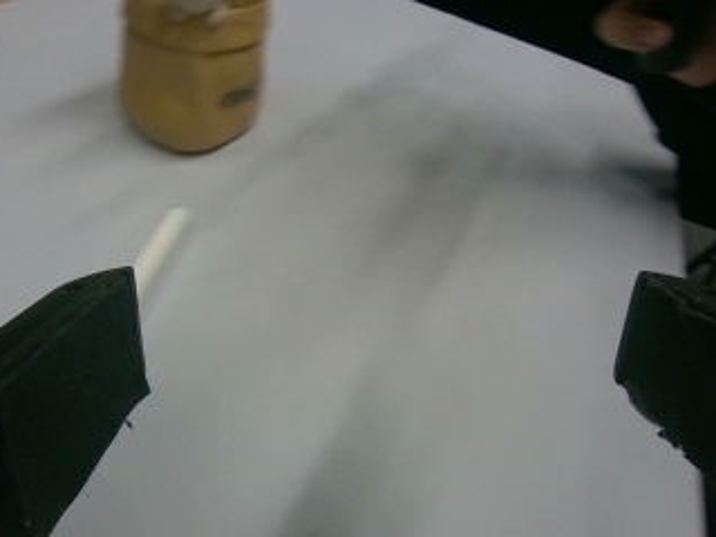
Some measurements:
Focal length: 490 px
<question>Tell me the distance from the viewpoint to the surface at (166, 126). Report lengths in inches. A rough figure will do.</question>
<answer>10 inches from the camera.</answer>
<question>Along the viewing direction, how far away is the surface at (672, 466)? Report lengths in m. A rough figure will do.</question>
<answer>About 0.21 metres from the camera.</answer>
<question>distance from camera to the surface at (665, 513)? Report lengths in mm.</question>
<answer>Its depth is about 196 millimetres.</answer>
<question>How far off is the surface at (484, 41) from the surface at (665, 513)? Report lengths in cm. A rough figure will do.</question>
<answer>Around 45 centimetres.</answer>
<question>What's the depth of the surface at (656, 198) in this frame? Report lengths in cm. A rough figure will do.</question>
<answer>The surface at (656, 198) sits about 37 centimetres away.</answer>
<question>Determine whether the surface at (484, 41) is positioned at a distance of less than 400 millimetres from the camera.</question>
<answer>No.</answer>
